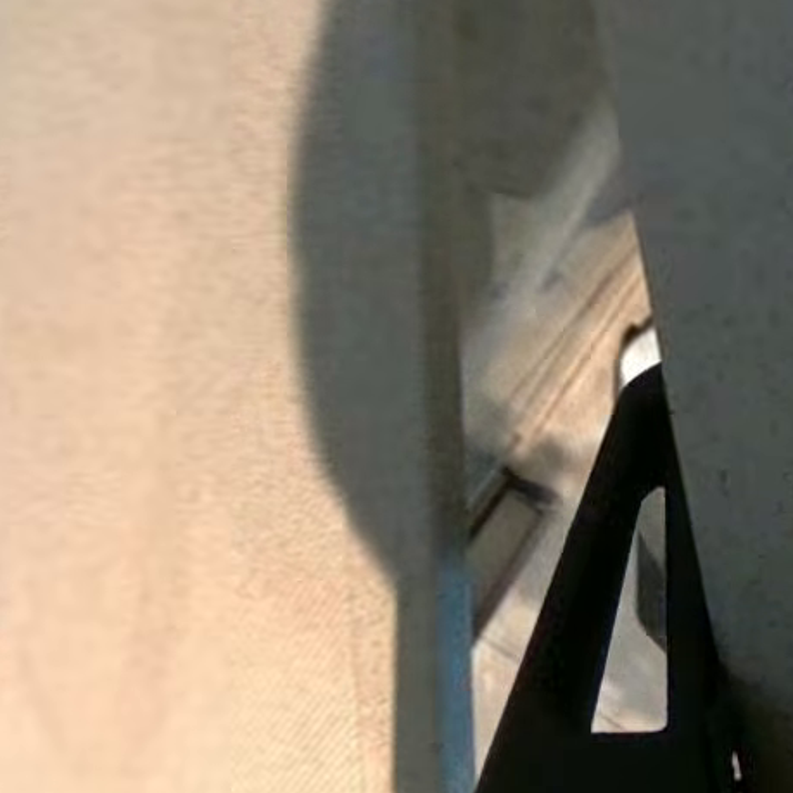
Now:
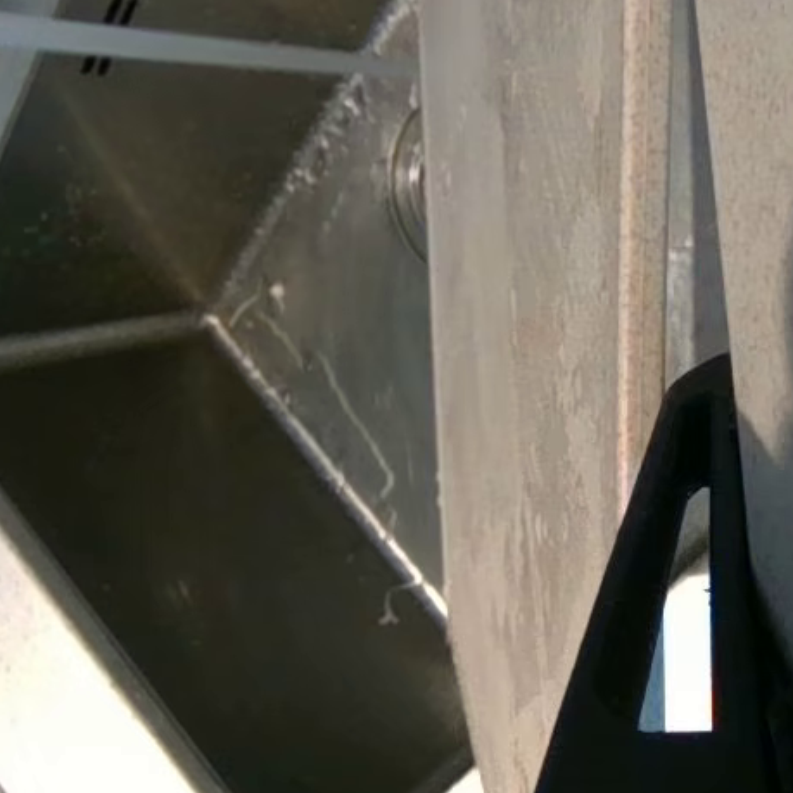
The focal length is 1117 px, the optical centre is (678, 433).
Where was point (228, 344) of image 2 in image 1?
out of view
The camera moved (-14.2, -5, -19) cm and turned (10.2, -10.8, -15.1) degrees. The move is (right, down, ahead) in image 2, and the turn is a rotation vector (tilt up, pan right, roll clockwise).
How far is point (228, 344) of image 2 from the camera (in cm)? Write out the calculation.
Same point in image 1: out of view, so can't triangulate
Estimated depth ~ 84.4 cm
